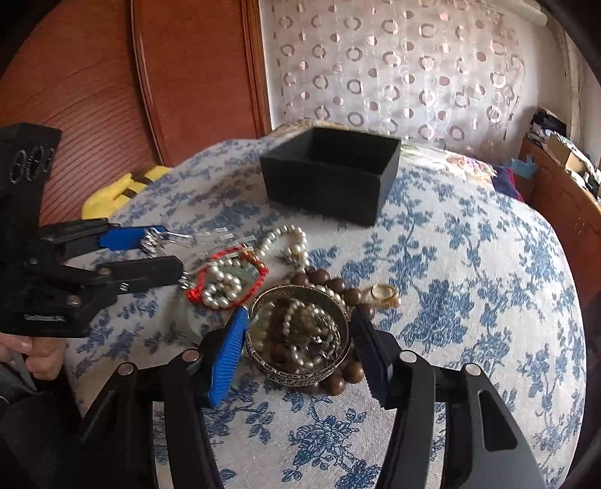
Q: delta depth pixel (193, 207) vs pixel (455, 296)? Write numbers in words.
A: twelve centimetres
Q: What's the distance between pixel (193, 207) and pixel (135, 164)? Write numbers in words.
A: seventy-five centimetres
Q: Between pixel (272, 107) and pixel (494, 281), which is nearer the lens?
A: pixel (494, 281)
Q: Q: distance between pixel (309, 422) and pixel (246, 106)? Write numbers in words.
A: one hundred forty-five centimetres
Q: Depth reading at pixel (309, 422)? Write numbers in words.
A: eleven centimetres
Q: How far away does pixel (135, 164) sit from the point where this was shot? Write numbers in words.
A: seventy-one centimetres
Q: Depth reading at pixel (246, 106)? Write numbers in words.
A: one hundred fourteen centimetres
